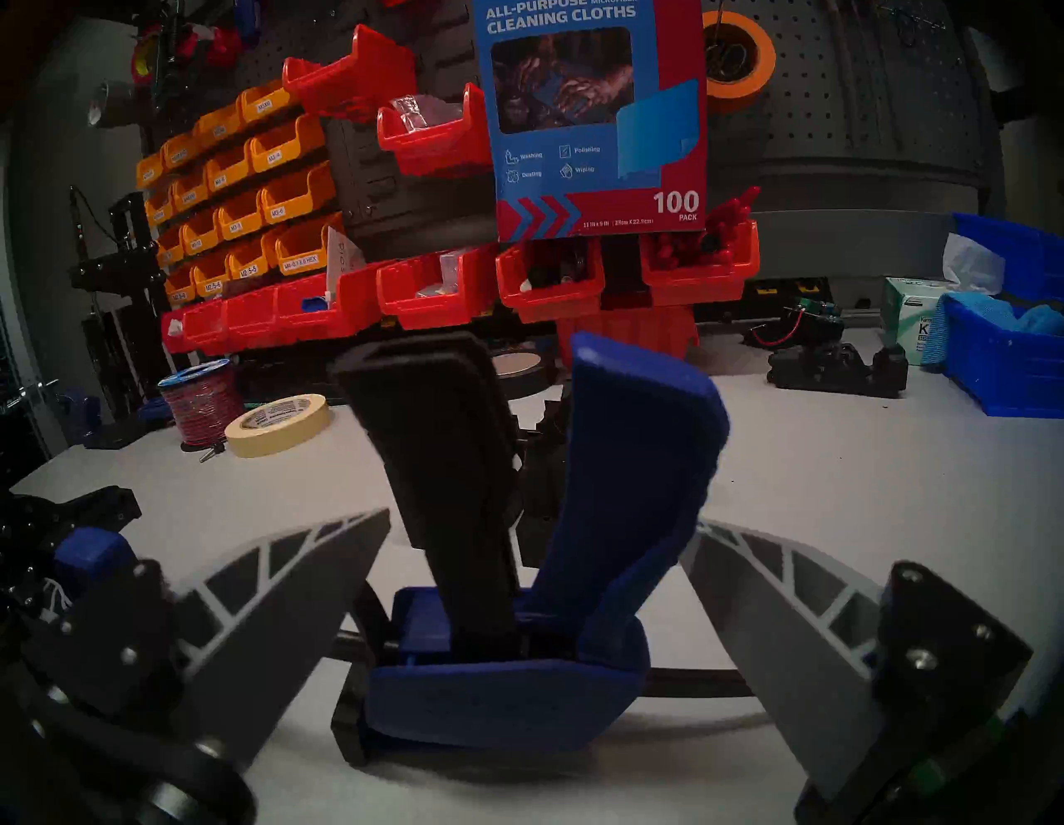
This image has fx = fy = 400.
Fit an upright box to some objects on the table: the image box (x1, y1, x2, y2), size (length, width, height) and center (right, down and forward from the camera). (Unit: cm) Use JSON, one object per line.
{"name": "blue and black clamp", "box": [332, 334, 729, 764], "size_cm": [11.1, 2.5, 14.8], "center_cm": [-1.6, 5.6, 10.3]}

